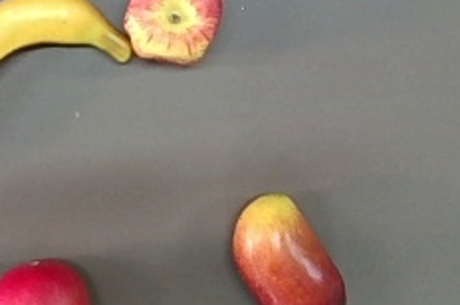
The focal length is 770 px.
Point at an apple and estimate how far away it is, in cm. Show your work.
Position in the image: (177, 4)
Opposite edges: (127, 6), (218, 22)
Apparent size = sqrt((218 - 127)^2 + (22 - 6)^2) = 92 px
Physical size ≈ 6.1 cm
Depth = focal length * physical size / apparent size = 770 * 6.1 / 92 = 51.1 cm
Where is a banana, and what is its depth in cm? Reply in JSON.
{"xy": [36, 16], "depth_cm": 52.1}
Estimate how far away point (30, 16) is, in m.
0.521
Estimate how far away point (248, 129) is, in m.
0.578
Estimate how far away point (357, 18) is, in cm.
56.7
